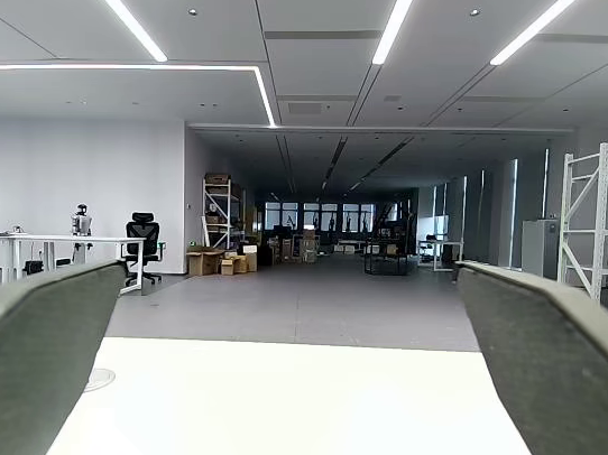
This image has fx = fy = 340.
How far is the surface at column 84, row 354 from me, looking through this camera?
7.8 centimetres
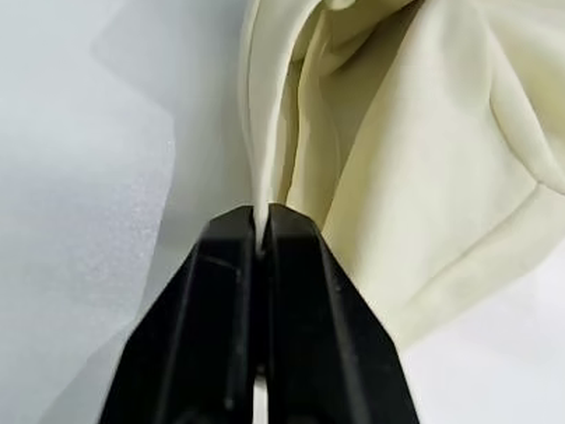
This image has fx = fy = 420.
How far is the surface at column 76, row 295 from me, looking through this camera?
10.1 centimetres
